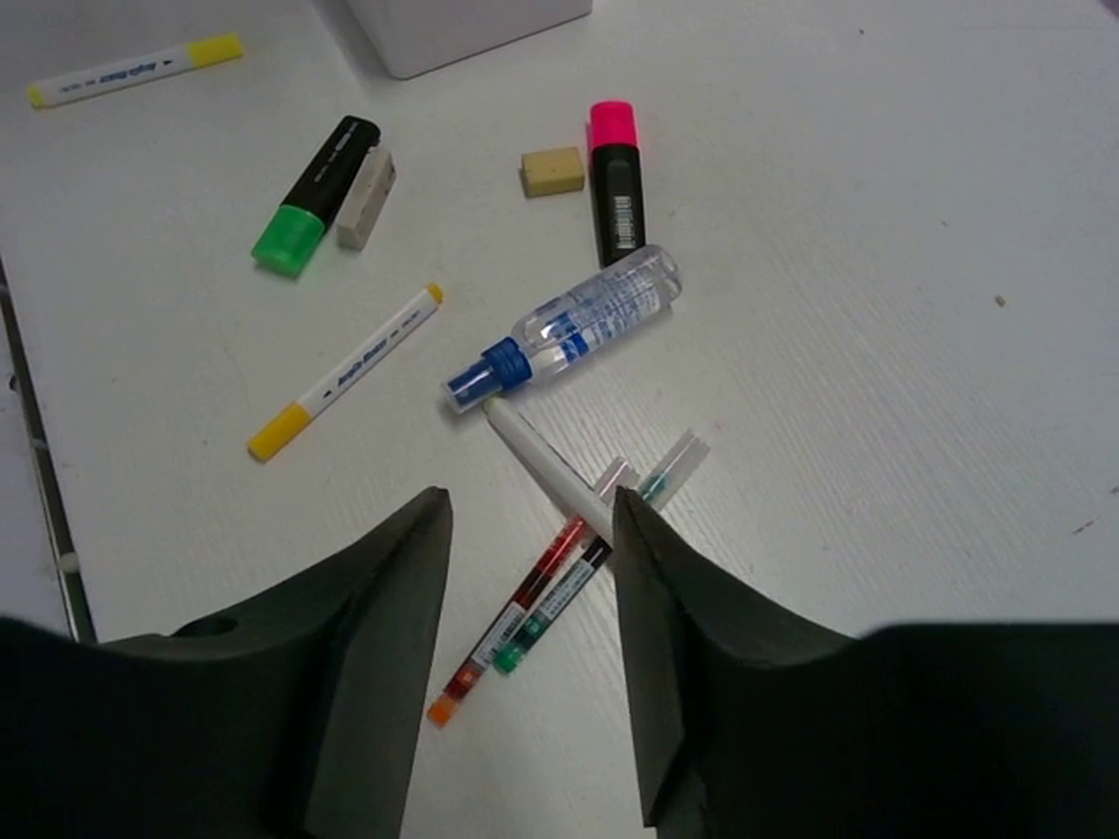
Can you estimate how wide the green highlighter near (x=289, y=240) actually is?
1.0 inches
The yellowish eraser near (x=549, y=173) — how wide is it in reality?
1.3 inches
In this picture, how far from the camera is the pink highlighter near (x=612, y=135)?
15.2 inches
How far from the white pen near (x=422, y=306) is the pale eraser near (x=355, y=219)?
2.3 inches
